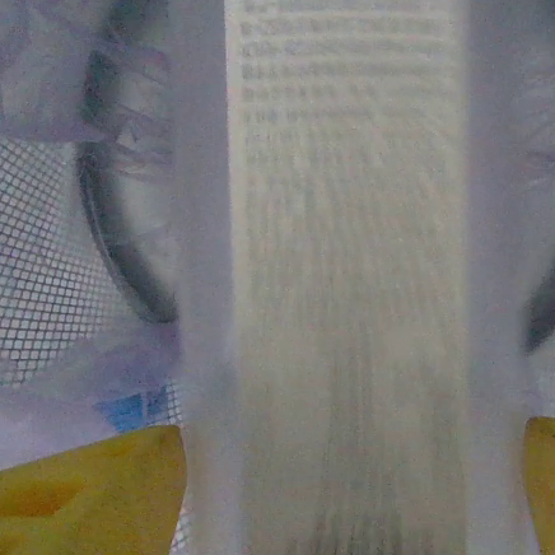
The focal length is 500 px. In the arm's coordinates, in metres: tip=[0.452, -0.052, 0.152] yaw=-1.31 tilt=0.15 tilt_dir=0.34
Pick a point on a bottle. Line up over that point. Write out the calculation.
Bottle: pixel (346, 269)
Where the gripper would land: (353, 445)
Gap right in the image ~ 0.000 m
Gap up in the image ~ 0.034 m
Image right, in the arm's axes = (cos(yaw), sin(yaw)) = (cos(-1.31), sin(-1.31)) = (0.258, -0.966)
Image up, in the arm's axes = (-sin(yaw), cos(yaw)) = (0.966, 0.258)
Move = gap right * image right + gap up * image up = 0.000 * (0.258, -0.966) + 0.034 * (0.966, 0.258) = (0.033, 0.009) m
New position = tip + move = (0.452, -0.052) + (0.033, 0.009) = (0.485, -0.043) m
Length of the move = sqrt(0.033**2 + 0.009**2) = 0.034 m
Lined up before moving (within 0.02 m)? 0.034 >= 0.02, so no
